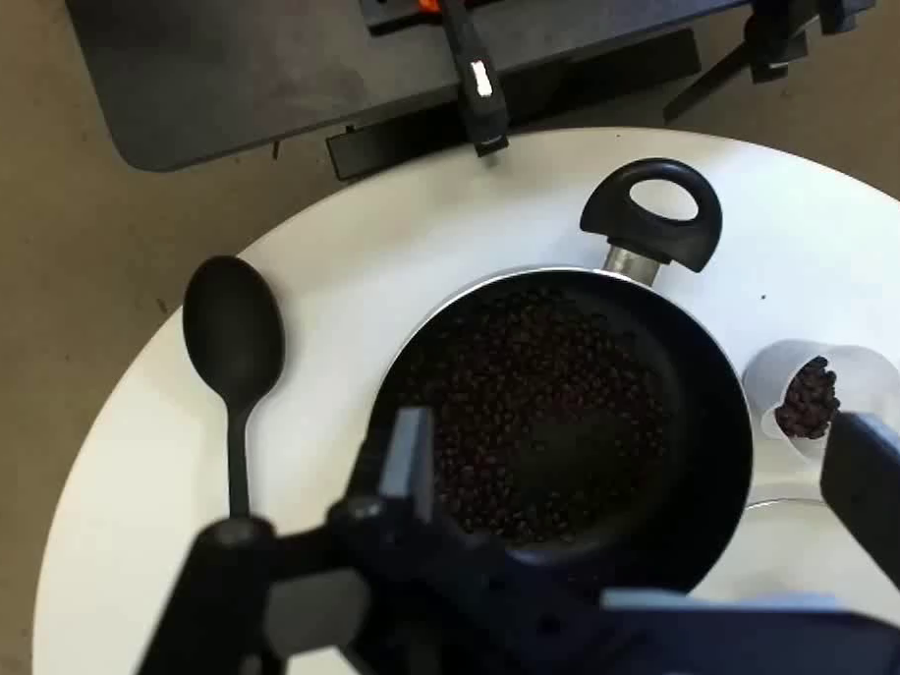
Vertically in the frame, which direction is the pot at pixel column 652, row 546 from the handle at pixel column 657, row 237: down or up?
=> Down.
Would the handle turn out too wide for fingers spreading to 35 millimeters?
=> Yes.
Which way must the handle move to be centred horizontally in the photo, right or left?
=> Left.
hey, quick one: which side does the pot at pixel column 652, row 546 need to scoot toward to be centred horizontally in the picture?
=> Left.
